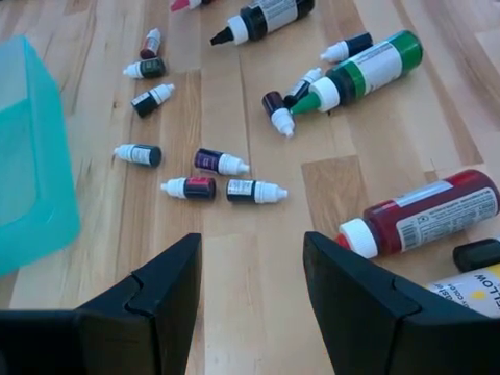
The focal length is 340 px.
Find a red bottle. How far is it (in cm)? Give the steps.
Position in the image: (410, 220)
Edges: (409, 193), (427, 241)
Apparent span = √((427 − 409)² + (241 − 193)²) = 51 px
True span ≈ 3.3 cm
Depth = focal length × true span ÷ apparent span = 340 × 3.3 ÷ 51 = 22.0 cm
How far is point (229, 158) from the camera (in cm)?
29.0
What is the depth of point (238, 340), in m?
0.234
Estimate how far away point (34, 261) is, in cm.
30.5
